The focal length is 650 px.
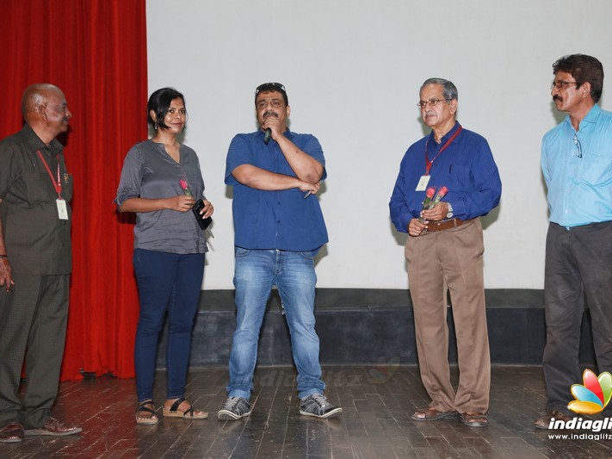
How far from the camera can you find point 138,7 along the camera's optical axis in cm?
491

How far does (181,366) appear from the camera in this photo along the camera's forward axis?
346 centimetres

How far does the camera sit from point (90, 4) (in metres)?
4.80

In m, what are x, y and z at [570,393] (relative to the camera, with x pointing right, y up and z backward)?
(1.33, -0.82, -3.23)

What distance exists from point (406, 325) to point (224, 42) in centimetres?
271

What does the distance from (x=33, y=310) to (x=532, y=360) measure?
367 cm

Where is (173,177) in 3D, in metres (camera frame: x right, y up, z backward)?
(-0.71, 0.28, -3.47)

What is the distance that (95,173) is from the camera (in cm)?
476

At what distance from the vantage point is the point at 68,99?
4.75 meters

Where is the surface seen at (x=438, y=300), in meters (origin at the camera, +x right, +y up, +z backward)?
(0.70, -0.37, -3.39)

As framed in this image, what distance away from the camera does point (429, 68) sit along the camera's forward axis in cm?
533

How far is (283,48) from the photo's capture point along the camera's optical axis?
17.4ft

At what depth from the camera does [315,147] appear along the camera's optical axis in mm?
3570

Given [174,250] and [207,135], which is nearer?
[174,250]

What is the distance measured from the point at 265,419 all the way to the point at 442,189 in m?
1.50

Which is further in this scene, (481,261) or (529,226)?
(529,226)

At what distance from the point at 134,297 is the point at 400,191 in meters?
2.29

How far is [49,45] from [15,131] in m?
0.68

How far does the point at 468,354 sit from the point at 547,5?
11.3 ft

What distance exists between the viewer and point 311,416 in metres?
3.44

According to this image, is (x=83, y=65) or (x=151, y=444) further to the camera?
(x=83, y=65)
